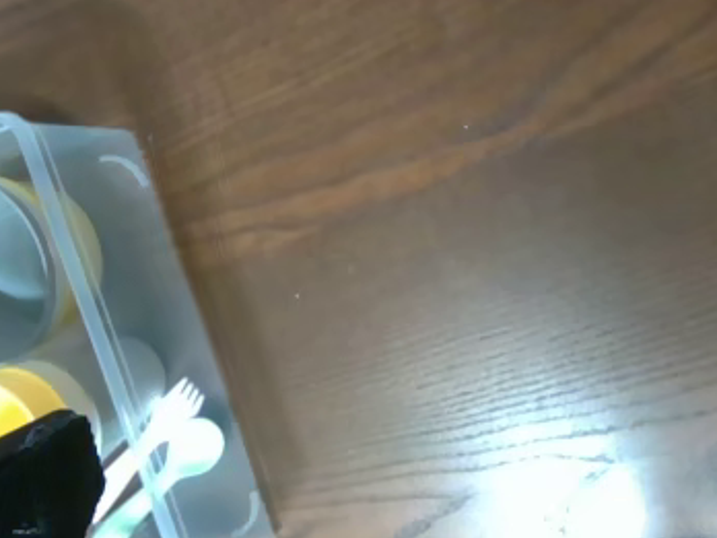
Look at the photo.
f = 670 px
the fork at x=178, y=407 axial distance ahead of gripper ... 0.24 metres
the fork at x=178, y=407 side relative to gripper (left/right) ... left
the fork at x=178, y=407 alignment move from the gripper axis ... left by 0.13 metres, down by 0.18 metres
